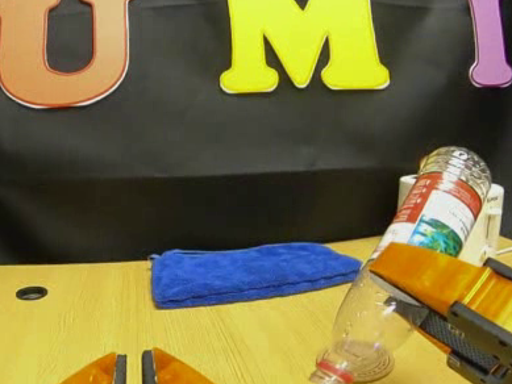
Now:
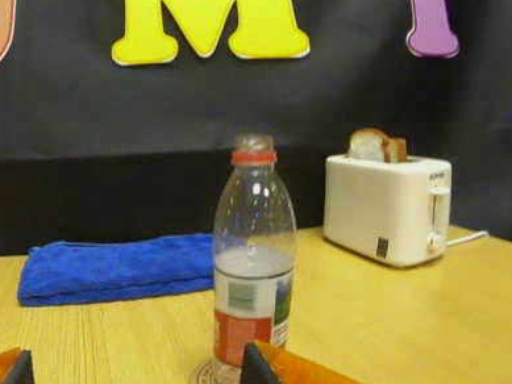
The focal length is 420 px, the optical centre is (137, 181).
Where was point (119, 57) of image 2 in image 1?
[226, 85]
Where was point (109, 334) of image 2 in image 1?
[243, 330]
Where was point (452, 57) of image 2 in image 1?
[506, 86]
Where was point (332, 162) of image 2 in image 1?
[404, 181]
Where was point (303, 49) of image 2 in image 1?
[384, 81]
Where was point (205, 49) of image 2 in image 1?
[302, 80]
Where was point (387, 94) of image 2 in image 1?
[451, 121]
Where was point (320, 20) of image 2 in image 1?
[398, 54]
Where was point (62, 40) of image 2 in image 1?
[172, 67]
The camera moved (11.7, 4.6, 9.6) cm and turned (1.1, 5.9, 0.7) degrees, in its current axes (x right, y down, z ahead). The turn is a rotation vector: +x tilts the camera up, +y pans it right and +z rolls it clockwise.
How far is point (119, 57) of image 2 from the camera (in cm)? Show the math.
Same point in image 1: (226, 85)
Lens distortion: too large to triangulate
Depth ≈ 66.4 cm
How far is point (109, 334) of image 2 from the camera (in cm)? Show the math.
Same point in image 1: (243, 330)
Lens distortion: too large to triangulate
Depth ≈ 41.2 cm
